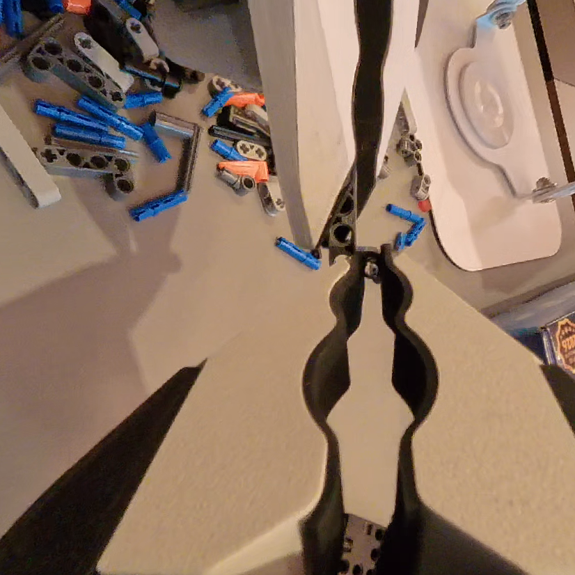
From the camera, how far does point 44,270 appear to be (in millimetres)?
206

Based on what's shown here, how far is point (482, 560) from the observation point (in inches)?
2.43

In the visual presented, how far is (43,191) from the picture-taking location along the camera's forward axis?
0.20 m

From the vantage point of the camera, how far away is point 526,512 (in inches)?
2.56

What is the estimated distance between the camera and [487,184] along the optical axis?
381 mm

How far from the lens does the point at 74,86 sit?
22.3 centimetres

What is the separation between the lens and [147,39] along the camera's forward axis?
0.785 ft

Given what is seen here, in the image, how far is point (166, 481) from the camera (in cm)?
7.6

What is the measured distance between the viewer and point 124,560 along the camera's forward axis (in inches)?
2.63
